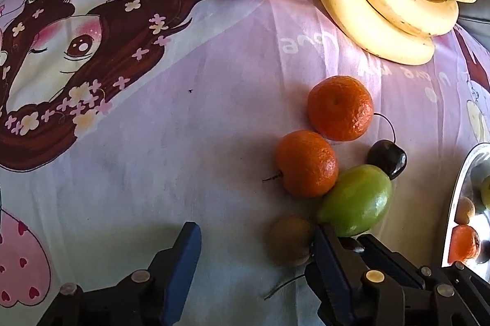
Would a 5 centimetres gap between the fingers be too small for the small round brown fruit at (289, 236)? (Y/N) -> N
Horizontally in the photo, is the path from the green fruit at (358, 201) to the soft lilac cloth at (127, 102) to the right or to the left? -> left
relative to the soft lilac cloth at (127, 102), is the small round brown fruit at (289, 236) left or right in the picture? -> right
Using the soft lilac cloth at (127, 102) as the anchor, which vertical direction in the image is the small round brown fruit at (289, 236)? Answer up or down. -> down
If you start at the green fruit at (358, 201) and move toward the soft lilac cloth at (127, 102) in the picture, do you go down or up? -> up
